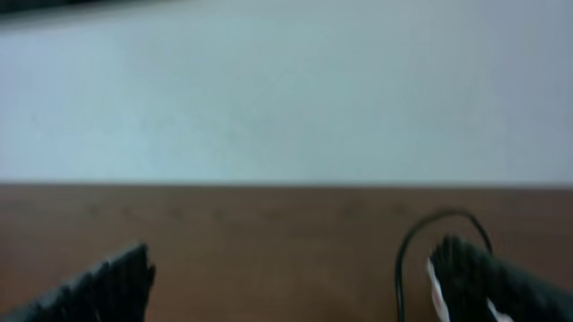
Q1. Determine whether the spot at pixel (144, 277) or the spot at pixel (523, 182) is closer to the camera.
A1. The spot at pixel (144, 277)

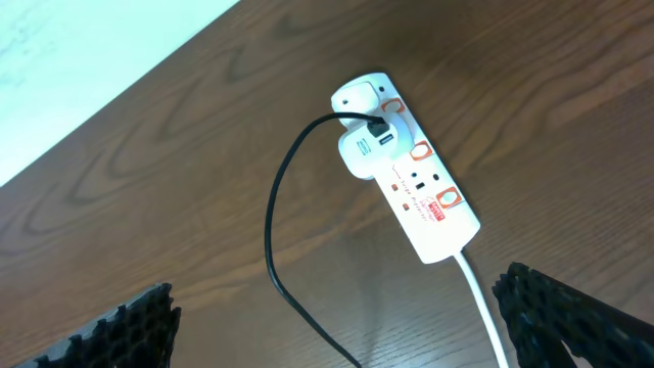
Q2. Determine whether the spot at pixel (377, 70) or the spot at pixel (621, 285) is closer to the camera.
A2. The spot at pixel (621, 285)

